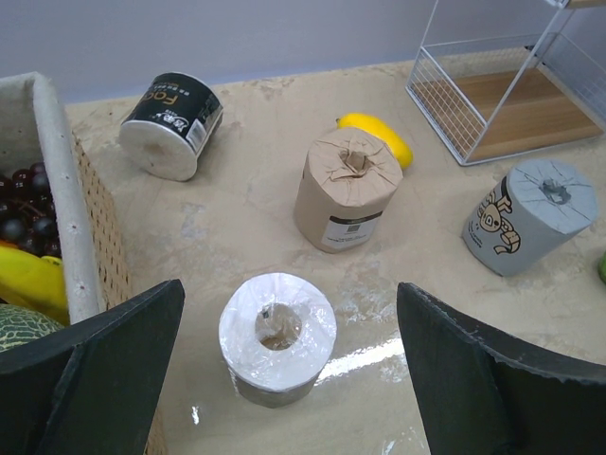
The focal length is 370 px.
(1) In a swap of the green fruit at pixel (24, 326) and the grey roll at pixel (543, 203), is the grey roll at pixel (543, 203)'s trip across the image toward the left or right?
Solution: Left
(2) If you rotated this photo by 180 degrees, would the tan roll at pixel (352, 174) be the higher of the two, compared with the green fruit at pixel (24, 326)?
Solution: No
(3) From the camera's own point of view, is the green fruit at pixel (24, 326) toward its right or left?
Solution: Left
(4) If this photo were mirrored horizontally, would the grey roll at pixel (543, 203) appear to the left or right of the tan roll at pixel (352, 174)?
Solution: Left
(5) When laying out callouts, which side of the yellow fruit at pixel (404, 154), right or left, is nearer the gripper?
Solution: Left
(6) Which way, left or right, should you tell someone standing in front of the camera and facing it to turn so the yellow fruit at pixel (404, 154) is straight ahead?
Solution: Left
